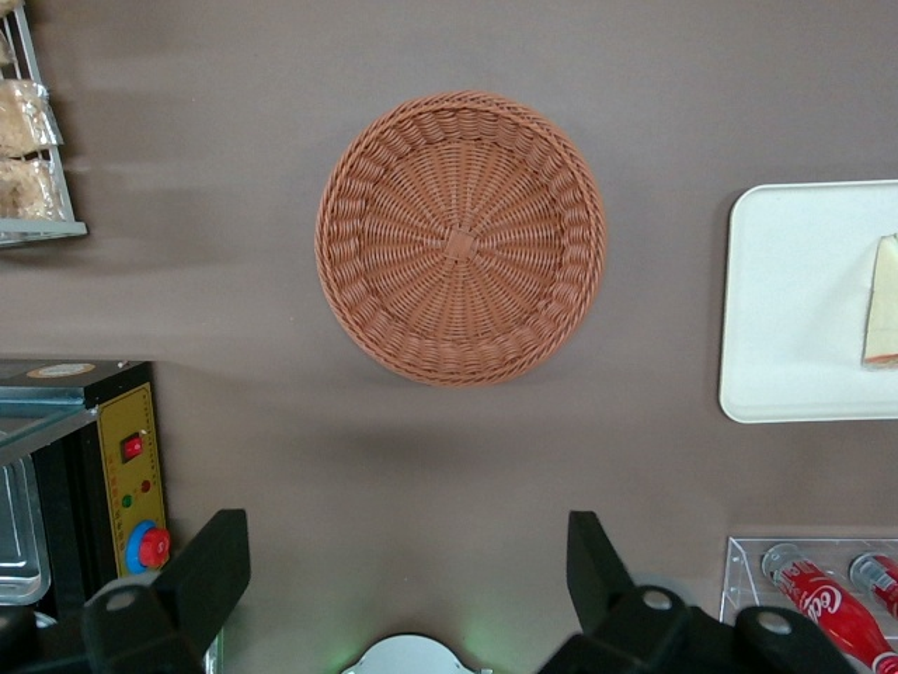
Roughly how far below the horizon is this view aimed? 79°
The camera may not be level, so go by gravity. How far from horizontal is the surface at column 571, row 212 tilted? 58°
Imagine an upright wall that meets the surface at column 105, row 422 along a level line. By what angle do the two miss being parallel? 0°
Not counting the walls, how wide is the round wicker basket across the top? 27.5 cm
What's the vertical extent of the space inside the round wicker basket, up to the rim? 4.7 cm
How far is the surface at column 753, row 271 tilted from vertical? 89°
